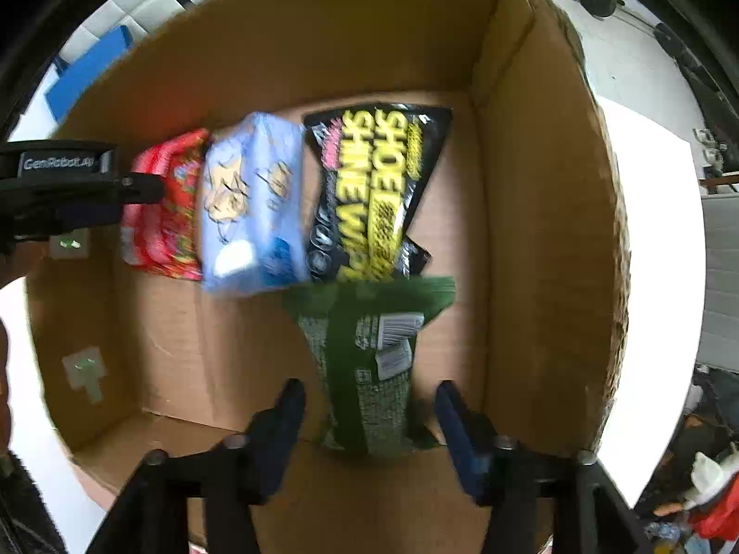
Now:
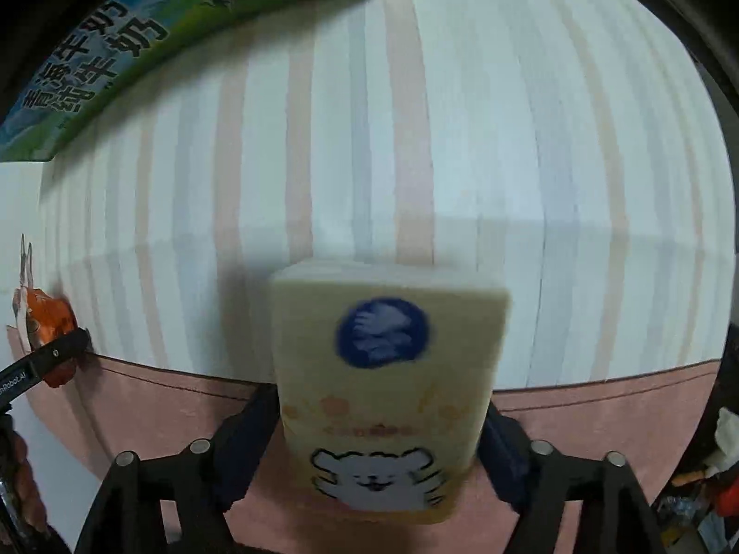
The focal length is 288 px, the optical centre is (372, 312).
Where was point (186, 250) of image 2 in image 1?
hidden
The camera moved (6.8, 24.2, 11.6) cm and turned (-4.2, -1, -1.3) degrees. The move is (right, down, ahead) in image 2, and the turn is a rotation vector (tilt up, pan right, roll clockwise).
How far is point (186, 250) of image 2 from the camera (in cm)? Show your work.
In image 1: hidden, so can't triangulate
Depth ≈ 12.5 cm
